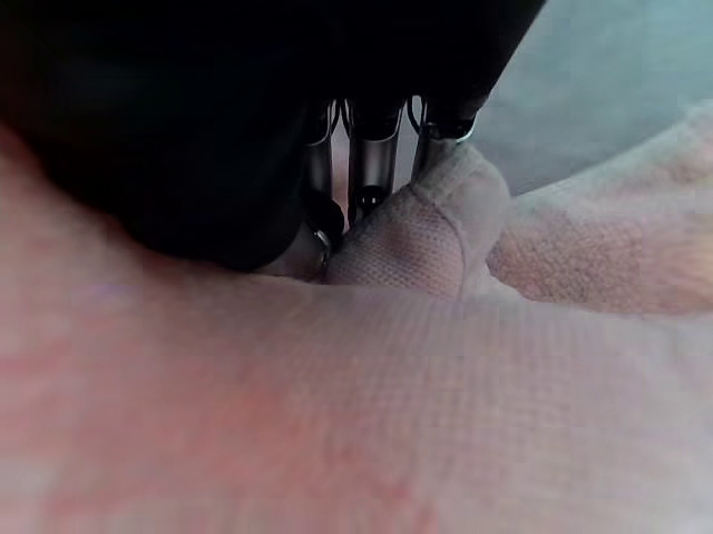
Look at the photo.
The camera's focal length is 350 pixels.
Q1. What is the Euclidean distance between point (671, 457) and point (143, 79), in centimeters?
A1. About 11.3 cm, straight-line.

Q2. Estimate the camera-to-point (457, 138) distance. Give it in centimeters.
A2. The depth is 10.8 cm.

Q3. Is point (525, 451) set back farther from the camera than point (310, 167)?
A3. No.

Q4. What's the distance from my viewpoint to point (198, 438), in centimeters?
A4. It's about 7.5 cm away.

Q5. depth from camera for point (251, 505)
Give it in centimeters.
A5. About 7.1 cm.

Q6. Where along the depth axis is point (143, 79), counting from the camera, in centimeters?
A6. It's 5.6 cm away.

